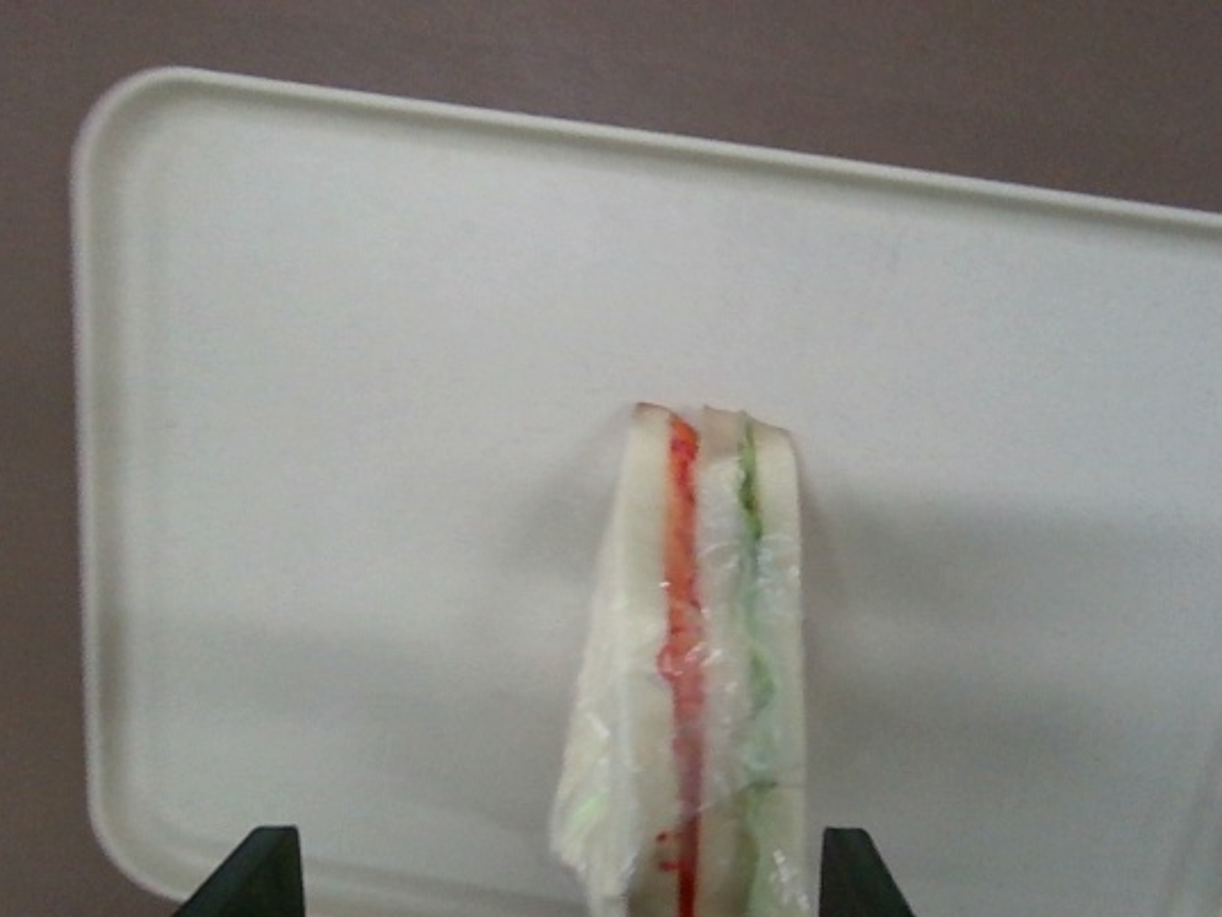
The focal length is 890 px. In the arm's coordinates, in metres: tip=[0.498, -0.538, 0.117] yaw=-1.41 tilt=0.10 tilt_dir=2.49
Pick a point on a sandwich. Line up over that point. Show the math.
Sandwich: pixel (695, 729)
Going straight down, the gripper lands at: (604, 700)
Gap right in the picture ≈ 0.023 m
Gap up in the picture ≈ -0.004 m
Picture right, in the arm's axes = (cos(yaw), sin(yaw)) = (cos(-1.41), sin(-1.41)) = (0.160, -0.987)
Picture up, in the arm's axes = (-sin(yaw), cos(yaw)) = (0.987, 0.160)
Move = gap right × picture right + gap up × picture up = 0.023 × (0.160, -0.987) + (-0.004) × (0.987, 0.160) = (0.000, -0.023) m
Target = tip + move = (0.498, -0.538) + (0.000, -0.023) = (0.498, -0.561) m
Distance to move = √(0.000² + (-0.023)²) = 0.023 m
Lined up already (within 0.02 m)? 0.023 ≥ 0.02, so no
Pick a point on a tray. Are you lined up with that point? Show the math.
Tray: pixel (356, 456)
Going straight down, the gripper lands at: (604, 700)
Gap right in the picture ≈ -0.081 m
Gap up in the picture ≈ 0.058 m
Picture right, in the arm's axes = (cos(yaw), sin(yaw)) = (cos(-1.41), sin(-1.41)) = (0.160, -0.987)
Picture up, in the arm's axes = (-sin(yaw), cos(yaw)) = (0.987, 0.160)
Move = gap right × picture right + gap up × picture up = -0.081 × (0.160, -0.987) + 0.058 × (0.987, 0.160) = (0.044, 0.089) m
Target = tip + move = (0.498, -0.538) + (0.044, 0.089) = (0.542, -0.449) m
Distance to move = √(0.044² + 0.089²) = 0.099 m
Lined up (within 0.02 m)? 0.099 ≥ 0.02, so no
